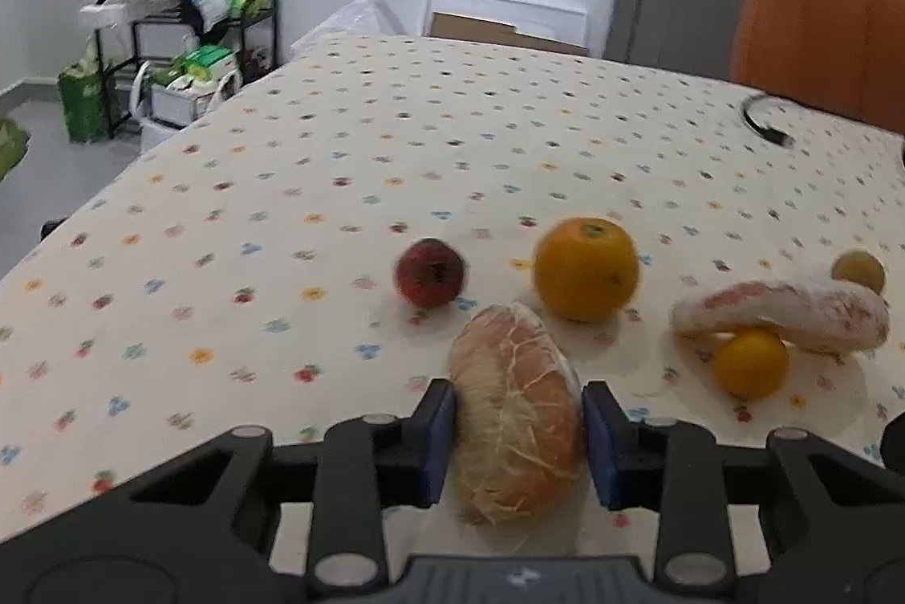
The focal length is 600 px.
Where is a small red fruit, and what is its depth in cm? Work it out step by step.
Position in the image: (428, 270)
Endpoints: (403, 253), (456, 296)
Span in pixels = sqrt((456 - 403)**2 + (296 - 253)**2) = 68 px
True span ~ 2.3 cm
Distance = focal length * true span / span in pixels = 600 * 2.3 / 68 = 20.3 cm
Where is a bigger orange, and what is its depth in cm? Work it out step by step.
Position in the image: (584, 263)
Endpoints: (533, 270), (639, 270)
Span in pixels = 639 - 533 = 106 px
True span ~ 3.7 cm
Distance = focal length * true span / span in pixels = 600 * 3.7 / 106 = 20.9 cm
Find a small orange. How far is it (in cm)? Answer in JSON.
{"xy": [749, 368], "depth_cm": 18.4}
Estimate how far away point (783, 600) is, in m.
0.05
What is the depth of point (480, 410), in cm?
13.4
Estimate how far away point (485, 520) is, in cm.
14.5
